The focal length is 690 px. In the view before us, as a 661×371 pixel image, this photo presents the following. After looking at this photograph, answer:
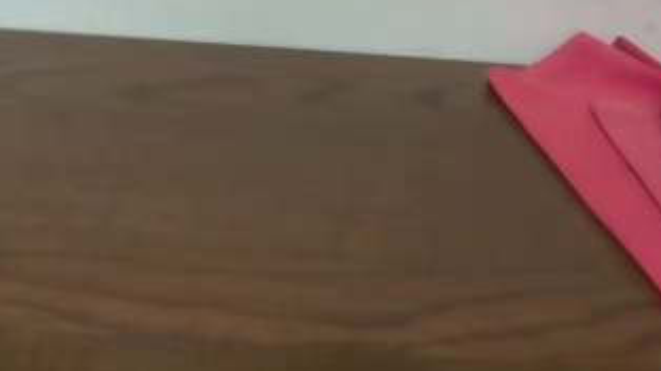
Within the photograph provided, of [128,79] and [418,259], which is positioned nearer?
[418,259]

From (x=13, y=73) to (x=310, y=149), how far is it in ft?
0.810

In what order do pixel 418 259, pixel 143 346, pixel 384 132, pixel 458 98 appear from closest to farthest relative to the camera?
1. pixel 143 346
2. pixel 418 259
3. pixel 384 132
4. pixel 458 98

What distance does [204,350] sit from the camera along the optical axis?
318mm

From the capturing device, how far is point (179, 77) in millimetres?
538

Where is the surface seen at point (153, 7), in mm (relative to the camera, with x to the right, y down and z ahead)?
(-151, -152, 576)

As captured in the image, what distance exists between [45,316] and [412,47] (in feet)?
1.236

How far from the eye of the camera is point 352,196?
1.400 ft

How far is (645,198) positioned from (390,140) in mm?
166

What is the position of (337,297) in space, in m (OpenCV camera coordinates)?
(0.003, 0.057, 0.353)

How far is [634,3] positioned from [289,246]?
14.34 inches

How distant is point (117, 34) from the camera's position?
1.940ft

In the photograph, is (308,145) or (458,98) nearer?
(308,145)

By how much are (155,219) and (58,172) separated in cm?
7.9

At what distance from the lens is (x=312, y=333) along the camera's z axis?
0.332 metres

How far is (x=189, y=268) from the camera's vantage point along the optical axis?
0.360 meters

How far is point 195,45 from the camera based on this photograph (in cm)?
59.1

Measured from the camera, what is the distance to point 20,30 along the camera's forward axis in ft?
1.926

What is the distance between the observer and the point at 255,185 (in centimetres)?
42.7

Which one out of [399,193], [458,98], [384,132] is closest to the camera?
[399,193]

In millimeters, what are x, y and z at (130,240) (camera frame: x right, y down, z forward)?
(-109, 30, 373)

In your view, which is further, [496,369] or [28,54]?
[28,54]

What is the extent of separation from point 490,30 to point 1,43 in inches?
16.16
